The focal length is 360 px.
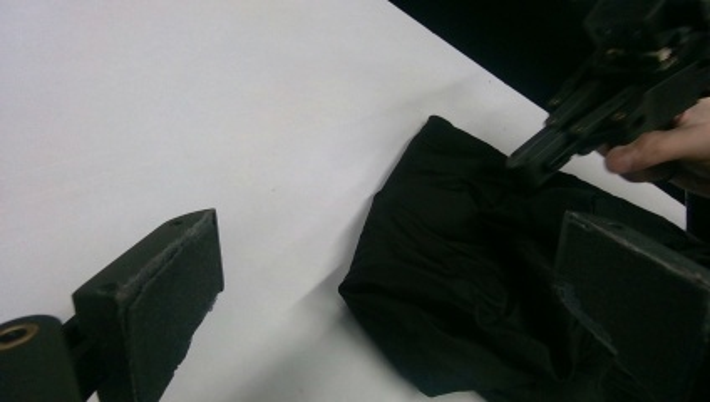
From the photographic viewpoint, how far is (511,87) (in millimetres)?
466

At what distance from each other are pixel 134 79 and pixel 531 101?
1.404ft

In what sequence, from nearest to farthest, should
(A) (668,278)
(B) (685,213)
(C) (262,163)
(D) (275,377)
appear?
(A) (668,278) → (D) (275,377) → (C) (262,163) → (B) (685,213)

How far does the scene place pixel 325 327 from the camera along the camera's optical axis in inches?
6.25

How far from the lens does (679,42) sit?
20.9 cm

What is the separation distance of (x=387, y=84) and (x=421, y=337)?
248 millimetres

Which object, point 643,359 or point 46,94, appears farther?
point 46,94

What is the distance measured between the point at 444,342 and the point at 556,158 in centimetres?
14.8

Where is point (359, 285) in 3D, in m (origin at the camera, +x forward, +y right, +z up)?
(0.161, 0.002, -0.037)

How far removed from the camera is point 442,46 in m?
0.471

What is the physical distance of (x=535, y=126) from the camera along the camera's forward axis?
0.403 meters

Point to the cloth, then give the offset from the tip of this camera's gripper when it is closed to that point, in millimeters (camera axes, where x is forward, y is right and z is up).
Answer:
(469, 268), offset (97, 57, -32)

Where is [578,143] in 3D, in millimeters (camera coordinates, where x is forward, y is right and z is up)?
(231, 143, 37)

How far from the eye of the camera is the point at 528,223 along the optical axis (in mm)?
240

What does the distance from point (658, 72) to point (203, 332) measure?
0.914ft

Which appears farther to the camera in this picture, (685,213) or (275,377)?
(685,213)

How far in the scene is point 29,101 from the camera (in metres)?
0.179

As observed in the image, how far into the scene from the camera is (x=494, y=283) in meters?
0.209
